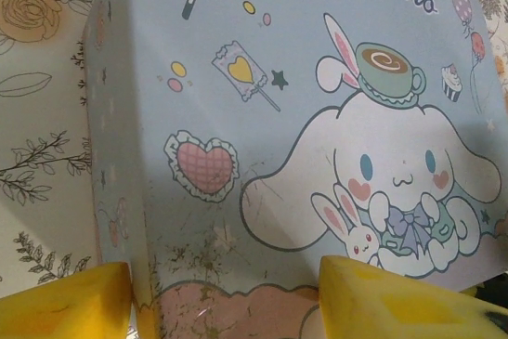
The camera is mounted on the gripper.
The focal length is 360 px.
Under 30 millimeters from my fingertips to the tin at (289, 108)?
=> No.
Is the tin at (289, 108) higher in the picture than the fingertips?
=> Yes.
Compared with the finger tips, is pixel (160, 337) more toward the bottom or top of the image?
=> Bottom.
